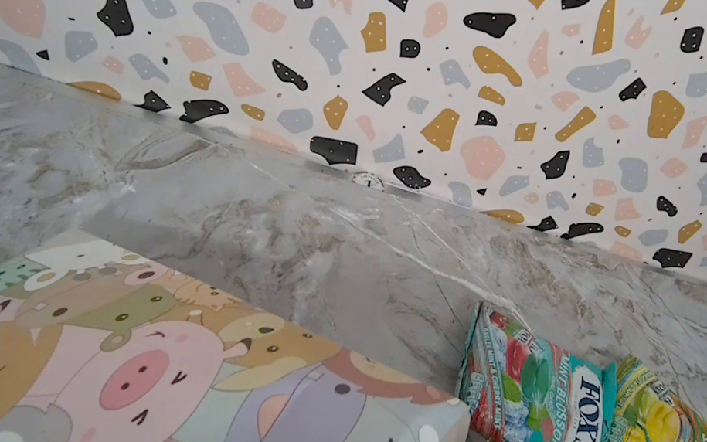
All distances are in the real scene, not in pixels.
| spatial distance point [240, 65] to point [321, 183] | 144 mm |
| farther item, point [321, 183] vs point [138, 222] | Point [321, 183] |
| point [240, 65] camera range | 552 mm |
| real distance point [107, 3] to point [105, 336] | 390 mm |
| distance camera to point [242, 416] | 191 mm |
